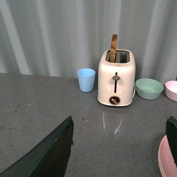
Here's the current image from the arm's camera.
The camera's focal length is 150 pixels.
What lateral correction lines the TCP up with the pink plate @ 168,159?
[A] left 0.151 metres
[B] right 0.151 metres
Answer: [B]
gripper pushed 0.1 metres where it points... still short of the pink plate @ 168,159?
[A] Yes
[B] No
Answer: [A]
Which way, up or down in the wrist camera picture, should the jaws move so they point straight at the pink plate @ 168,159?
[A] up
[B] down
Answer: [B]
